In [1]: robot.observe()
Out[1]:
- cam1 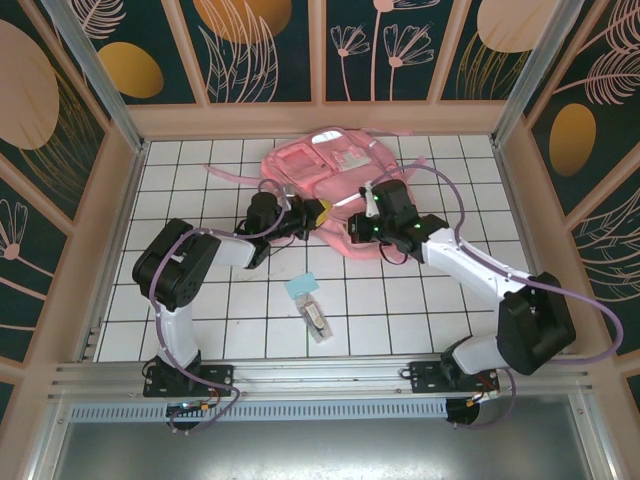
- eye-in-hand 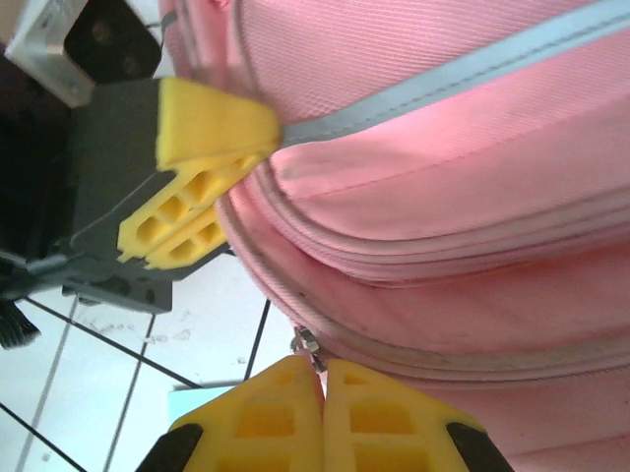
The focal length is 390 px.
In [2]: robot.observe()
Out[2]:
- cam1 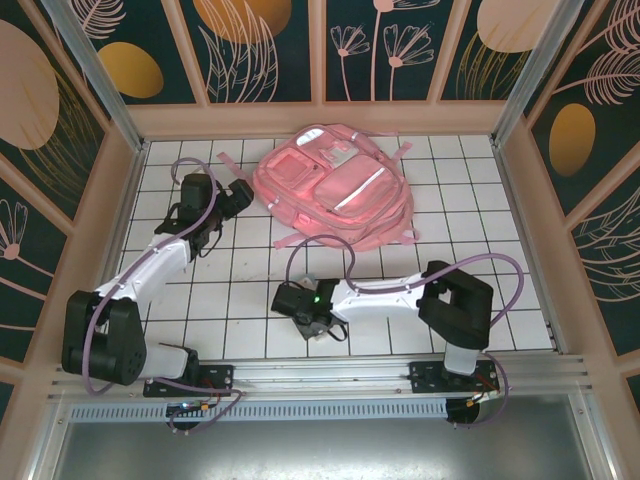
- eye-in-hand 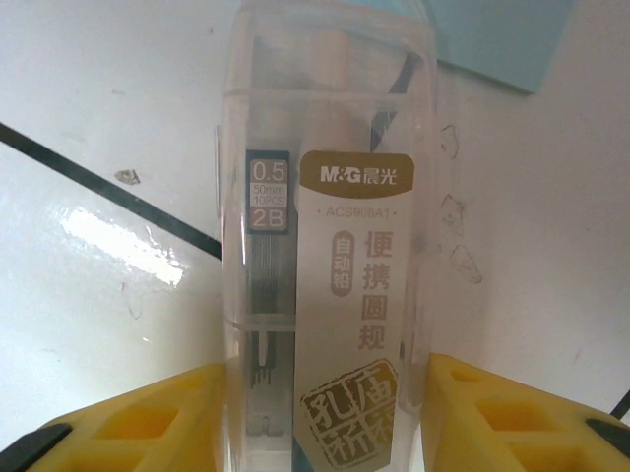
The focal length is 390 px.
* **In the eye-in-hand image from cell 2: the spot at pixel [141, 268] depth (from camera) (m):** 0.096
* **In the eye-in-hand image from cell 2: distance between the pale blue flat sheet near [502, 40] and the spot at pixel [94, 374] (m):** 0.129
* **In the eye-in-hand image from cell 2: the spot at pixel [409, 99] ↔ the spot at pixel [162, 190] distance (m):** 0.060
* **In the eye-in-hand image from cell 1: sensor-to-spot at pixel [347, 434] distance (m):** 0.061
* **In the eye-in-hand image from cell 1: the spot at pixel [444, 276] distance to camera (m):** 0.128
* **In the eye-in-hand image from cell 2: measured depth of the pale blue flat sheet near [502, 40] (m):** 0.087
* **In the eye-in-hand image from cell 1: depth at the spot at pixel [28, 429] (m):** 0.347
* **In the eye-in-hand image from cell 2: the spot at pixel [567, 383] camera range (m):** 0.105
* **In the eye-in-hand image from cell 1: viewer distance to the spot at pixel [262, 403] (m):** 0.071
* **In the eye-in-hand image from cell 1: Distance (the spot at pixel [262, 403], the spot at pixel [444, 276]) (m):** 0.080
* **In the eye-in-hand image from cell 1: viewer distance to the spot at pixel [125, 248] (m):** 0.123
